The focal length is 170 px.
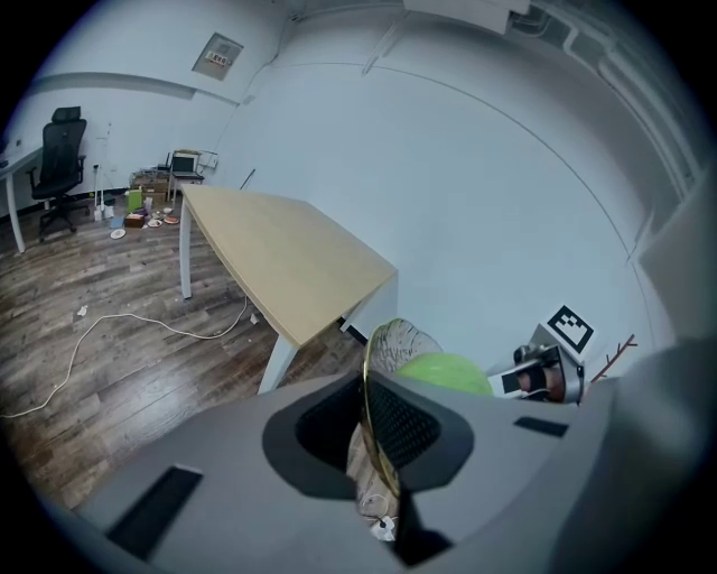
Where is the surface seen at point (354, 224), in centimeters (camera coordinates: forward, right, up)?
(127.7, -3.5, 48.9)

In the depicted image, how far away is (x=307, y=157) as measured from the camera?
50.03 inches

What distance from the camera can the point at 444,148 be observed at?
0.867 m

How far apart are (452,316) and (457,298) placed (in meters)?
0.146

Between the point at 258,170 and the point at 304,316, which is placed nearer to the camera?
the point at 304,316

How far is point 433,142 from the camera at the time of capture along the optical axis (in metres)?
0.883

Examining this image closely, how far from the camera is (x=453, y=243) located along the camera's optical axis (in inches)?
40.39

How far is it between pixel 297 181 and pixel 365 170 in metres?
0.686

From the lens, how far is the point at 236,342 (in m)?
0.910

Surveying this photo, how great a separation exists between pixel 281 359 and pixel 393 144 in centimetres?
142.5

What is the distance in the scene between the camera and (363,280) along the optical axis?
0.758 metres

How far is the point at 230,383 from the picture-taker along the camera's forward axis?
71.9cm

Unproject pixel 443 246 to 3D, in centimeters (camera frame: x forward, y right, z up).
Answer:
(105.9, 56.8, 27.8)

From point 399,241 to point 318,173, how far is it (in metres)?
0.917

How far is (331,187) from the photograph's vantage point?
1.268 metres

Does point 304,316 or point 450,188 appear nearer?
point 304,316

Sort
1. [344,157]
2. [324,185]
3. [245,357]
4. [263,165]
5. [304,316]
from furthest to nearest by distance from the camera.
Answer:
1. [263,165]
2. [324,185]
3. [344,157]
4. [245,357]
5. [304,316]

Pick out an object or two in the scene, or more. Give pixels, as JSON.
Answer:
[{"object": "cabbage", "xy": [443, 371]}]
